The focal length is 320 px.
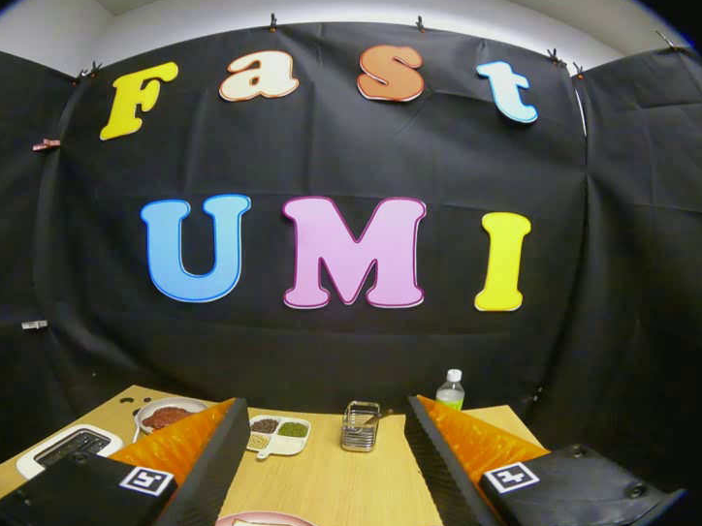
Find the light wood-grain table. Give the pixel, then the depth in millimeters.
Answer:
(363,498), 421 millimeters

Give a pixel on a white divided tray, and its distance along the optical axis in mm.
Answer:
(279,436), 603 mm

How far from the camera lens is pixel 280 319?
778 mm

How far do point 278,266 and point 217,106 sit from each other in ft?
1.881

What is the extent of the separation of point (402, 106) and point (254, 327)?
31.27 inches

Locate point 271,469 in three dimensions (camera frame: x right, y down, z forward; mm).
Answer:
(-156, 479, 499)

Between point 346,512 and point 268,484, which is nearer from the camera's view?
point 346,512

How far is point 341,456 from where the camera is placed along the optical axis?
1.836 feet

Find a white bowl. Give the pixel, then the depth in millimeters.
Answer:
(169, 415), 609 millimeters

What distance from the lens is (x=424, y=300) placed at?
2.602ft

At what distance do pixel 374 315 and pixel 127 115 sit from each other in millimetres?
1067

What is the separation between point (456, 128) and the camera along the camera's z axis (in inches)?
30.67

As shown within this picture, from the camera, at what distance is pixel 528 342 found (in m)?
0.827

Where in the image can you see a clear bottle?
[450, 390]

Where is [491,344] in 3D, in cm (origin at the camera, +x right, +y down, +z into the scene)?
(40.1, 25.9, 81.5)

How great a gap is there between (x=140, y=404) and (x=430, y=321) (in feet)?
2.805

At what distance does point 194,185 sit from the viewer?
760 mm

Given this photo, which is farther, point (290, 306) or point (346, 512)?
point (290, 306)

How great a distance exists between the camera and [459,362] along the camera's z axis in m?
0.809

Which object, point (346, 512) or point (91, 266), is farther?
point (91, 266)

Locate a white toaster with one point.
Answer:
(64, 449)

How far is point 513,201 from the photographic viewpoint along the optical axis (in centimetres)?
79.7
